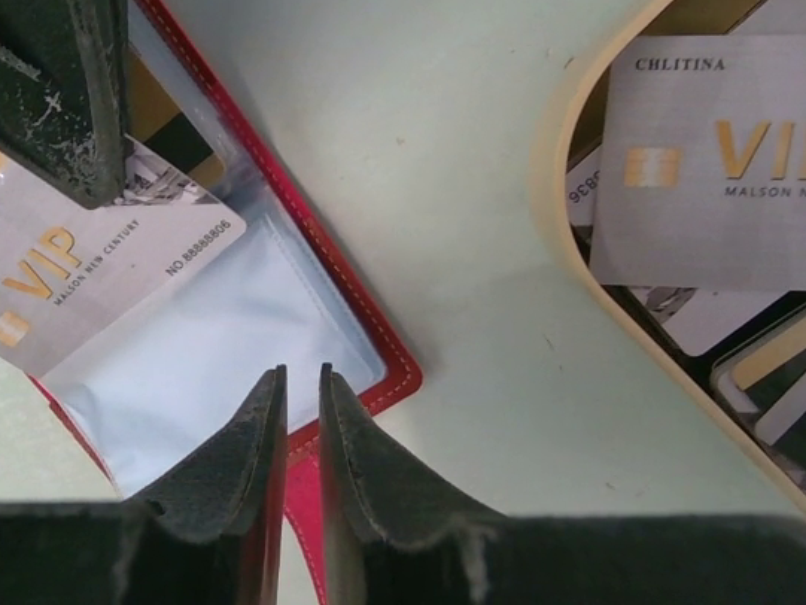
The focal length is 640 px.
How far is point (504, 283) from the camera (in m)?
0.178
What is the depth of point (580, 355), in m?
0.181
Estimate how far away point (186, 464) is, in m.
0.091
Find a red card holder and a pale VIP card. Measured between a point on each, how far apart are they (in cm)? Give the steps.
Red card holder: at (401, 383), depth: about 18.6 cm
Pale VIP card: at (765, 194), depth: about 13.9 cm
Difference in the image plane: about 8.6 cm
Depth difference = 18.6 - 13.9 = 4.7 cm
Total distance = sqrt(difference in the image plane^2 + depth difference^2) = sqrt(8.6^2 + 4.7^2) = 9.8 cm
